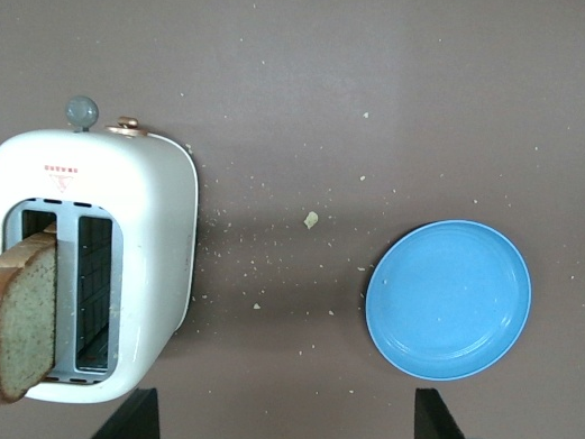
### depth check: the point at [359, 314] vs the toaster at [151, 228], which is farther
the point at [359, 314]

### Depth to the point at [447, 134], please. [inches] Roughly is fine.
approx. 19 inches

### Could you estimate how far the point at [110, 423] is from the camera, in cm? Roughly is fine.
approx. 13 centimeters

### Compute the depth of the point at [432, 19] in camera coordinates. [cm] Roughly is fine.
approx. 47 centimeters

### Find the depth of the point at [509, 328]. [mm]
approx. 516 millimeters

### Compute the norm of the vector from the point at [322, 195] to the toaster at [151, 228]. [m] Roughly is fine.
approx. 0.22 meters

